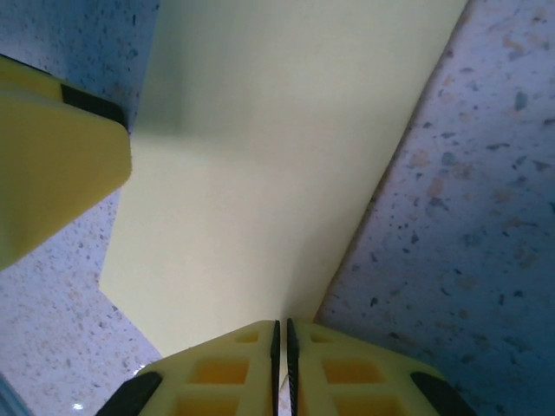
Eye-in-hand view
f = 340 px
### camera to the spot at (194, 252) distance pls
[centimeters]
11.9 cm

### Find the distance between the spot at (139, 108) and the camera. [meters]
0.130 m

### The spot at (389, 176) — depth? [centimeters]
7.9 cm

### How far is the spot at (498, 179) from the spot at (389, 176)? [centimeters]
2.2 cm

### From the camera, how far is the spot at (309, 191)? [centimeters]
9.1 cm

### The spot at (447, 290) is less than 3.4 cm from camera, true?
no

